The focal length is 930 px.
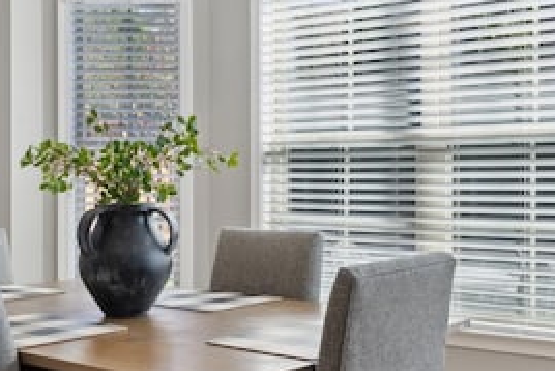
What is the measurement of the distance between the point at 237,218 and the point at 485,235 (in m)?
1.23

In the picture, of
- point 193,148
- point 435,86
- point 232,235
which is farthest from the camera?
point 435,86

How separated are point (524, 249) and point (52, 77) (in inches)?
94.4

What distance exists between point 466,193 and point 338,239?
0.66 m

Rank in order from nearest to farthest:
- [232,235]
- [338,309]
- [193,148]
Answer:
[338,309]
[193,148]
[232,235]

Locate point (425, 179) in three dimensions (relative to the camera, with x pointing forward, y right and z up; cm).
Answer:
(374, 60, 3)

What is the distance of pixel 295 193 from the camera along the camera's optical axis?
4.17 metres

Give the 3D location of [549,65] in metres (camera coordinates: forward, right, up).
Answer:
(3.36, 1.00, 0.44)

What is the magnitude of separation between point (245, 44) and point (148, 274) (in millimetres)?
2035

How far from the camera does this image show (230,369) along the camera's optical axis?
1.81 meters

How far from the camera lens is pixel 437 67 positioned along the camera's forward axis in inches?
145

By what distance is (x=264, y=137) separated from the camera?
4242mm

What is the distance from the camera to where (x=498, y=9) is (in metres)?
3.51

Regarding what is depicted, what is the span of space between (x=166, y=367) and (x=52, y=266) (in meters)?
2.81

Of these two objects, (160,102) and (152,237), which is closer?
(152,237)

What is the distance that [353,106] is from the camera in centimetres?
397

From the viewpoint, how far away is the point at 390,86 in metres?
3.84

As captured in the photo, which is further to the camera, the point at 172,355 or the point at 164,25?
the point at 164,25

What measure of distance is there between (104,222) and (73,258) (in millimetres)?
2130

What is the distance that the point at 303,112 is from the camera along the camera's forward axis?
413cm

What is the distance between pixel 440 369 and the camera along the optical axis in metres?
2.09

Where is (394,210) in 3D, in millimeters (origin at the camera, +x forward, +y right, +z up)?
(3834, 488, -103)

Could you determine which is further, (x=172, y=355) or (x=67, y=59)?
(x=67, y=59)
